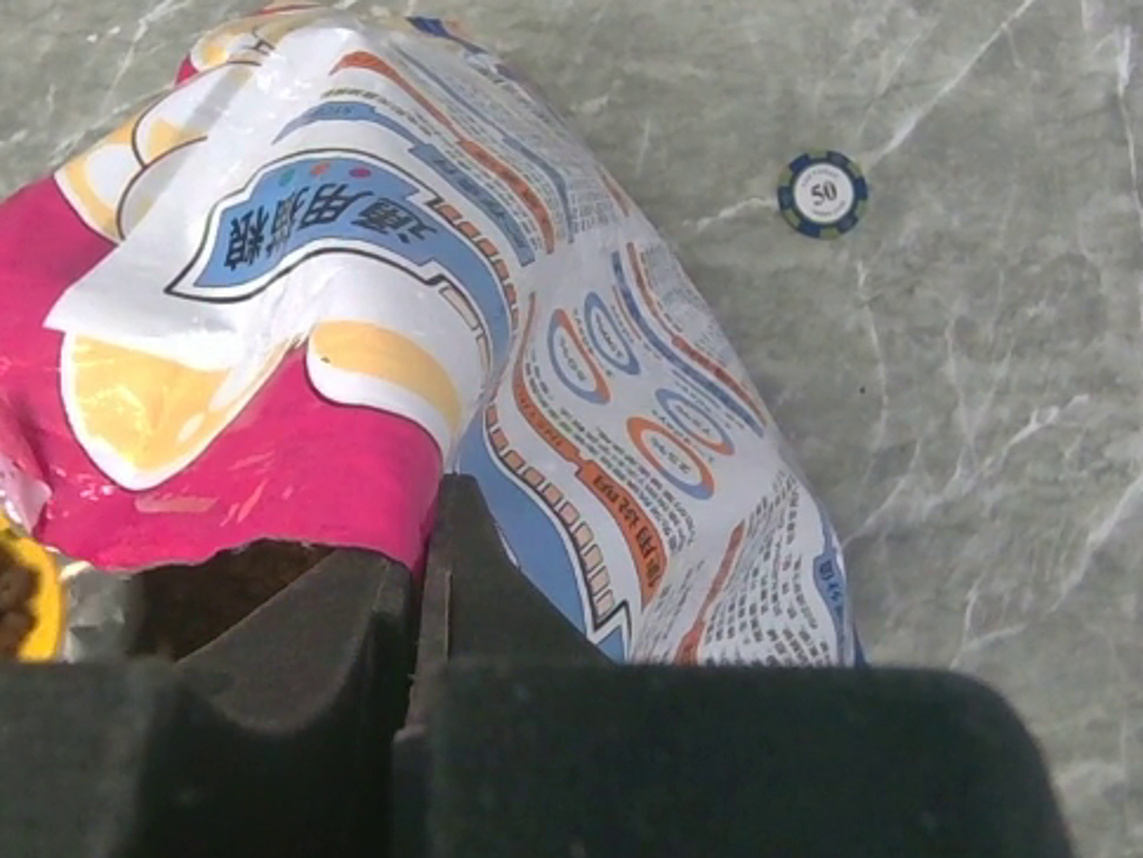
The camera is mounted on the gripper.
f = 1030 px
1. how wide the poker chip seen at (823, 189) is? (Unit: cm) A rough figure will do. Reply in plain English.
The poker chip seen at (823, 189) has a width of 4 centimeters.
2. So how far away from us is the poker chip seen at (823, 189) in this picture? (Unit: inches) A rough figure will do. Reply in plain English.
Looking through the camera, the poker chip seen at (823, 189) is about 18 inches away.
